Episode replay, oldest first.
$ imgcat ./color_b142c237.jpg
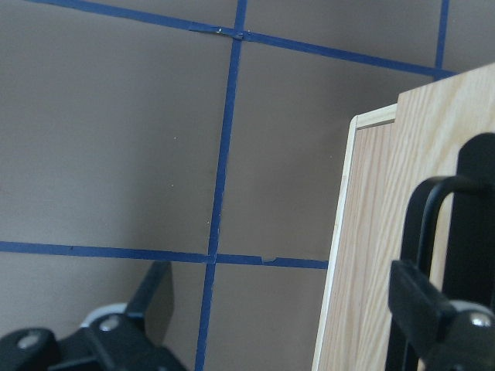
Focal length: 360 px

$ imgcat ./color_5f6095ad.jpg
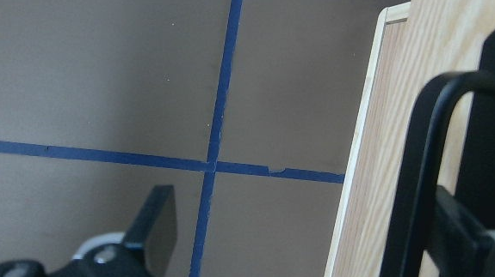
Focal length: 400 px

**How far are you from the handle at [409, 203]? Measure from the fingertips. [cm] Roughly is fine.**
5 cm, roughly.

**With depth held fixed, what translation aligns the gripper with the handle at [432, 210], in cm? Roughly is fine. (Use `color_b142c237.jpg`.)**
Roughly 7 cm to the right and 3 cm up.

